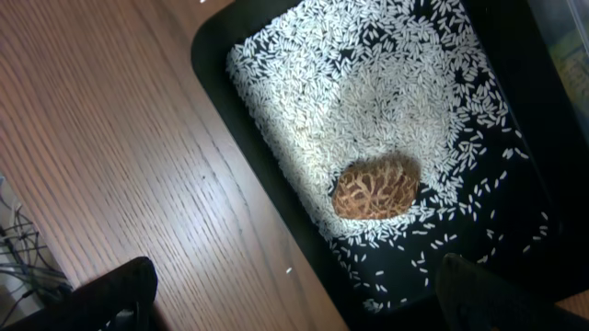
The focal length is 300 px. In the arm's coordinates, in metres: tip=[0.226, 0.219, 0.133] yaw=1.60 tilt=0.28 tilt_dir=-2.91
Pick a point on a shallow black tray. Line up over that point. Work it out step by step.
Shallow black tray: pixel (550, 272)
Where the gripper would land: (305, 177)
Gap right in the picture ~ 0.186 m
Gap up in the picture ~ -0.067 m
Picture right, in the arm's axes = (cos(yaw), sin(yaw)) = (cos(1.60), sin(1.60)) = (-0.029, 1.000)
Picture up, in the arm's axes = (-sin(yaw), cos(yaw)) = (-1.000, -0.029)
Move = gap right * picture right + gap up * picture up = 0.186 * (-0.029, 1.000) + (-0.067) * (-1.000, -0.029) = (0.062, 0.188) m
New position = tip + move = (0.226, 0.219) + (0.062, 0.188) = (0.288, 0.407) m
Distance to move = sqrt(0.062**2 + 0.188**2) = 0.198 m
Already lined up (within 0.02 m)? 0.198 >= 0.02, so no
